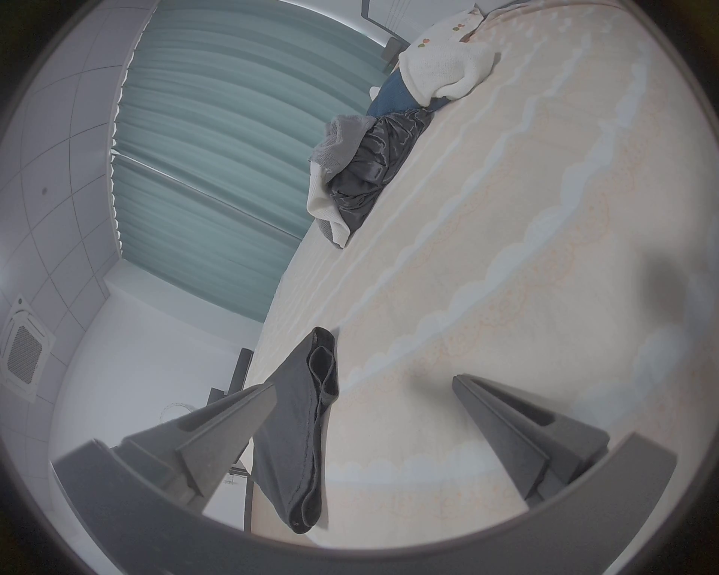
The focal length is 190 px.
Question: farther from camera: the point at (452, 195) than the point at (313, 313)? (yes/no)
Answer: no

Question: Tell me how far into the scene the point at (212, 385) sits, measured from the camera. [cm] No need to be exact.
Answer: approximately 191 cm

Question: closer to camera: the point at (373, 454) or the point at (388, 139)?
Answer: the point at (373, 454)

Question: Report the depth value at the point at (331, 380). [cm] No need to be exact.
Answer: approximately 19 cm

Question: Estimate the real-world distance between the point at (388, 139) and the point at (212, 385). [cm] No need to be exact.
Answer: approximately 290 cm

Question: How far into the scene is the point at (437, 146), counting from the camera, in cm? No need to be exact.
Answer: approximately 20 cm

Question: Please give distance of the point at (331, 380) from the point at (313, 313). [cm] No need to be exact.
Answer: approximately 18 cm

